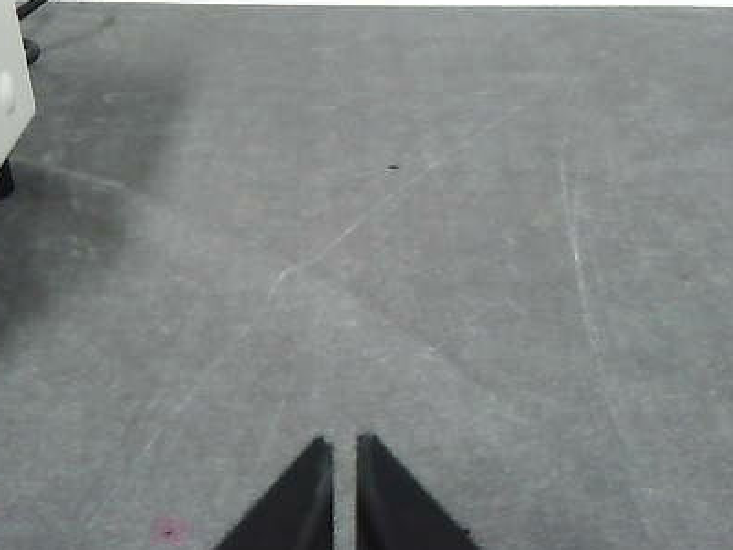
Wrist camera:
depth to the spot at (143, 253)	37.1 centimetres
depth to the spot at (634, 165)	46.7 centimetres
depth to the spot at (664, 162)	47.3 centimetres
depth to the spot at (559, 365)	32.2 centimetres
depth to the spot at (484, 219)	41.1 centimetres
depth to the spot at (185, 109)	50.4 centimetres
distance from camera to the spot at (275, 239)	38.7 centimetres
